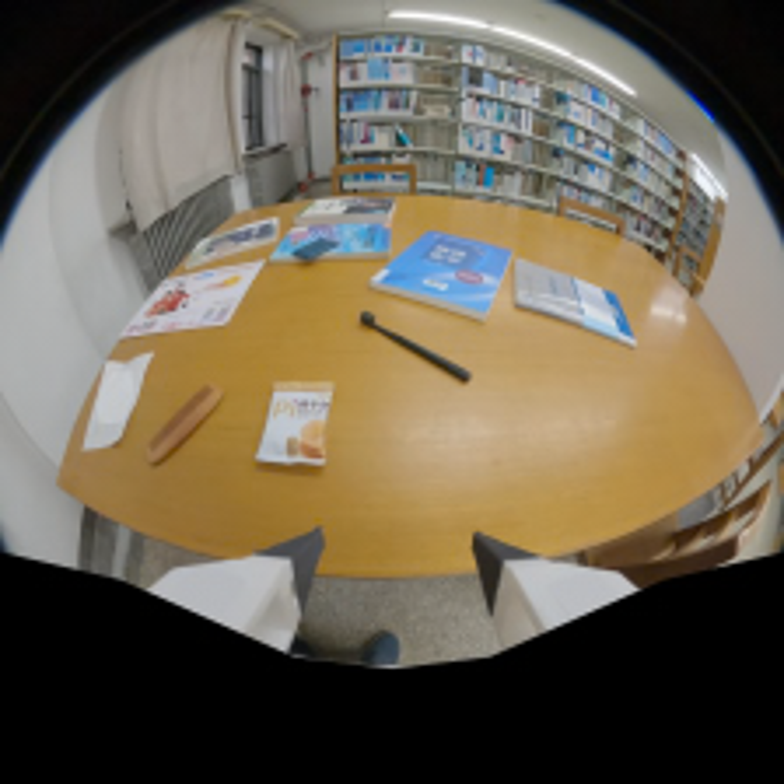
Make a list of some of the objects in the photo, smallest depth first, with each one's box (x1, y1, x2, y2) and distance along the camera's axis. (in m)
snack packet: [256, 382, 332, 466], 0.304 m
brown wooden comb: [147, 385, 224, 466], 0.330 m
blue book: [514, 259, 637, 346], 0.493 m
blue book: [371, 231, 511, 322], 0.511 m
blue book: [270, 224, 392, 262], 0.587 m
wooden chair: [332, 164, 416, 196], 1.076 m
radiator: [130, 178, 234, 290], 1.132 m
radiator: [245, 150, 298, 206], 2.302 m

